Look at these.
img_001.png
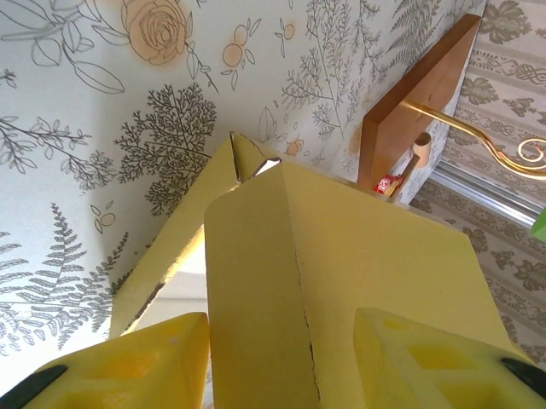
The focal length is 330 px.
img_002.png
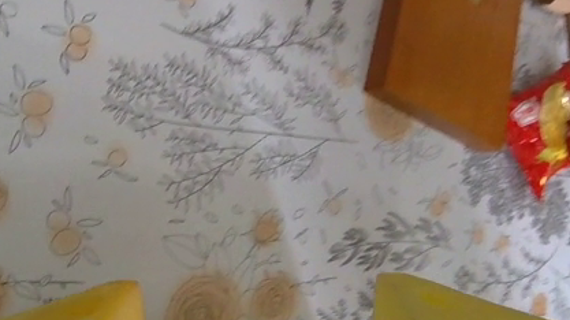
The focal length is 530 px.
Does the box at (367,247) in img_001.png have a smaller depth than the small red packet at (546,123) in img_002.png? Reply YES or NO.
YES
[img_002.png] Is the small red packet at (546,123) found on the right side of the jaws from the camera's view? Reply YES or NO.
YES
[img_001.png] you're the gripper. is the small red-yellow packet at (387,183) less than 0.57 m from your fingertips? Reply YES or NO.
YES
